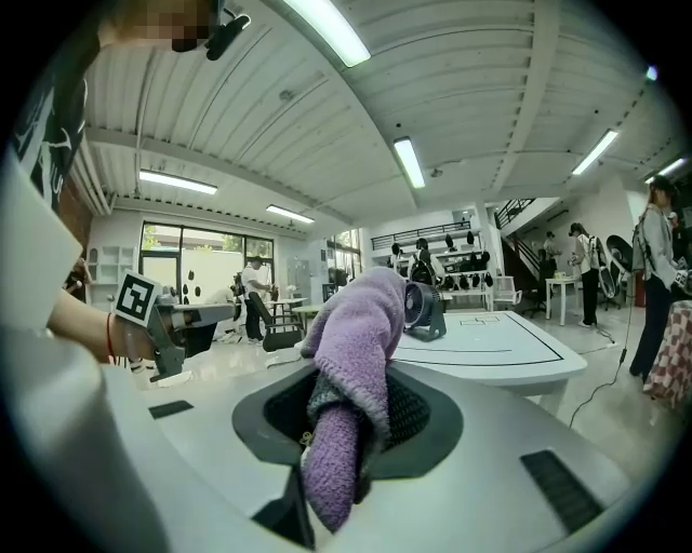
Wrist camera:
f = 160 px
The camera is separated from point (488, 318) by 0.60 metres.
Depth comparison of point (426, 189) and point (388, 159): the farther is point (426, 189).
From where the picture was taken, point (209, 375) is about 1.58 metres away.
